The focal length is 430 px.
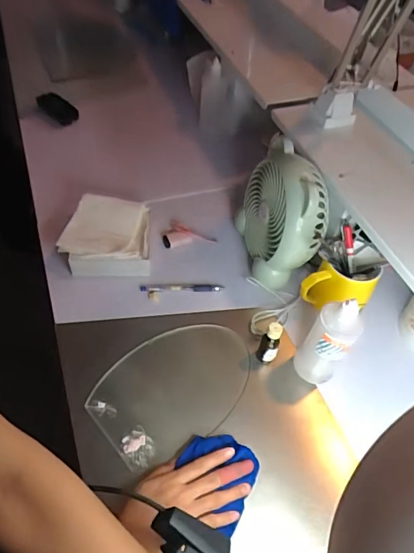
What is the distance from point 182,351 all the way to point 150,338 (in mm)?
52

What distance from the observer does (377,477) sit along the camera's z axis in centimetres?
20.7

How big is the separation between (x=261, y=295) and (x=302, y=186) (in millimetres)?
190

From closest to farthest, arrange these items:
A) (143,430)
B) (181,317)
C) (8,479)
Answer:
(8,479) < (143,430) < (181,317)

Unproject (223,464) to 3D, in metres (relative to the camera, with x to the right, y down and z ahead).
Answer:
(0.020, 0.217, 0.500)

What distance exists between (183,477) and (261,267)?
33.6cm

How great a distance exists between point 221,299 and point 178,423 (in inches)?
8.54

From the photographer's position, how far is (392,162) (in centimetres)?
70.4

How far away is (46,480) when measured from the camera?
0.33 m

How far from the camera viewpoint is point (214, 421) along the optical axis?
1.852 feet

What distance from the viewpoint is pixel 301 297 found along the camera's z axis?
0.68 meters

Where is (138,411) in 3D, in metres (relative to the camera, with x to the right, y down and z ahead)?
(-0.090, 0.175, 0.566)

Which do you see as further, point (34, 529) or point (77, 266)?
point (77, 266)

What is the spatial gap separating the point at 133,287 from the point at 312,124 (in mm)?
437

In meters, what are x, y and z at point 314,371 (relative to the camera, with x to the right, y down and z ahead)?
(0.148, 0.131, 0.599)

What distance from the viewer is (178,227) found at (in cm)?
80.0

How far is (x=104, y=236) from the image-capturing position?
74.0cm

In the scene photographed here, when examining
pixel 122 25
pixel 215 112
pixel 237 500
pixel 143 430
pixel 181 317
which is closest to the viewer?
pixel 237 500

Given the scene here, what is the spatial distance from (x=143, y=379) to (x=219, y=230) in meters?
0.35

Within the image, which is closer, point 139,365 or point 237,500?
point 237,500

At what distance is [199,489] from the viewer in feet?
1.58

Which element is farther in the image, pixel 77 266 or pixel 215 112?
pixel 215 112

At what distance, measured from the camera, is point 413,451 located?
201mm
